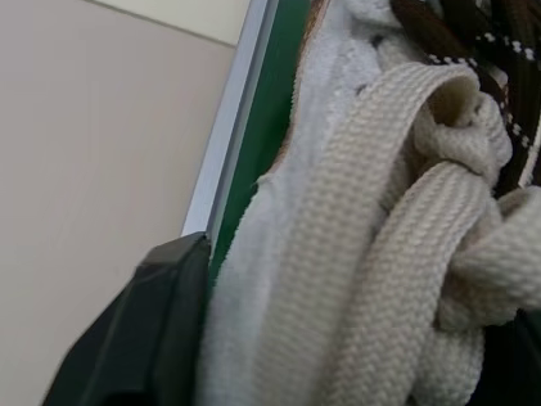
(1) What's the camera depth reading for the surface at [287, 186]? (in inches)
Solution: 3.1 inches
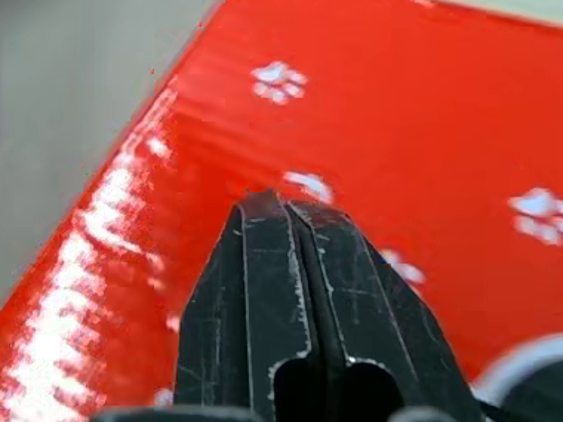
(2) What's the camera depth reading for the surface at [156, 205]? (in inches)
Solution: 5.4 inches
